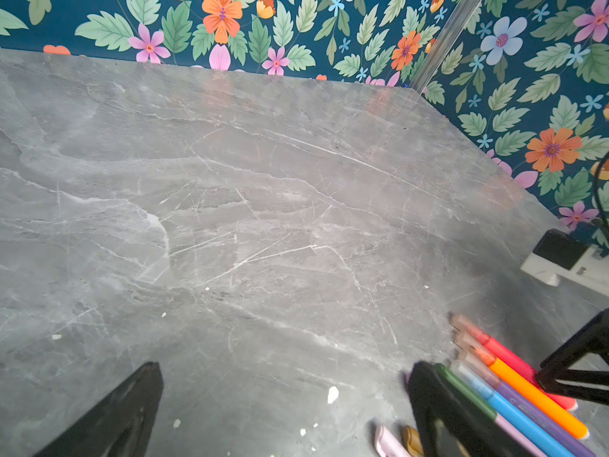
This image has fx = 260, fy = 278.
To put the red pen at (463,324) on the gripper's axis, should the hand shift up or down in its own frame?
Down
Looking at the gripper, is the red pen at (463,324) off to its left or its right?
Right
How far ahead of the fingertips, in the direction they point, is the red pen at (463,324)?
15.0 centimeters
